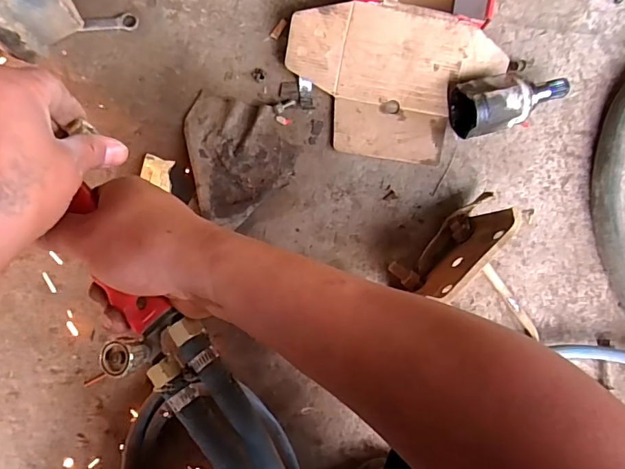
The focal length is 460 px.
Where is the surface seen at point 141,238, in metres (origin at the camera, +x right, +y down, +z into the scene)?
(-0.096, 0.003, 0.258)

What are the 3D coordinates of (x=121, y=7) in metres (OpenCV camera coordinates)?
(-0.248, -0.295, 0.601)

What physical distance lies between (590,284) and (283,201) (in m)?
0.45

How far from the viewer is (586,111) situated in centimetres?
67.3

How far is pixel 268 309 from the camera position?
0.25 m

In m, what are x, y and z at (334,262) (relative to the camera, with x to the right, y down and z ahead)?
(0.029, 0.037, 0.618)

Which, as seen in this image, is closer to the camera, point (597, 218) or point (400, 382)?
point (400, 382)

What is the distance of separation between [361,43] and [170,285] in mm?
465

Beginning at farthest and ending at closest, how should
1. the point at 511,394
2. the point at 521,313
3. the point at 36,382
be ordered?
1. the point at 521,313
2. the point at 36,382
3. the point at 511,394

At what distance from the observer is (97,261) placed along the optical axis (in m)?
0.26

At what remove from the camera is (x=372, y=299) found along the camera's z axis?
0.24 metres

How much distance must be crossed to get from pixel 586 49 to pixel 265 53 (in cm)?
47.0

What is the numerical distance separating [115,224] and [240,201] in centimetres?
33.8

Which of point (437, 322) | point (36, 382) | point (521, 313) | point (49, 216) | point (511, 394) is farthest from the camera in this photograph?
point (521, 313)

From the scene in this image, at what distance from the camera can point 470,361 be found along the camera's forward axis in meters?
0.21

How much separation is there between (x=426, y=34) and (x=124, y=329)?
1.700 feet

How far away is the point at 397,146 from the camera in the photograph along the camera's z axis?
63.7 centimetres

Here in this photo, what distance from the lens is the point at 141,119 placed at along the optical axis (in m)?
0.60

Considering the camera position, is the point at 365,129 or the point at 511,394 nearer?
the point at 511,394

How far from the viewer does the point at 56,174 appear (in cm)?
25.2

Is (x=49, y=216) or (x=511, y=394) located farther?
(x=49, y=216)

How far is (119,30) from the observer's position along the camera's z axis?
0.60 m

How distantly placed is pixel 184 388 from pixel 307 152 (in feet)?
1.33
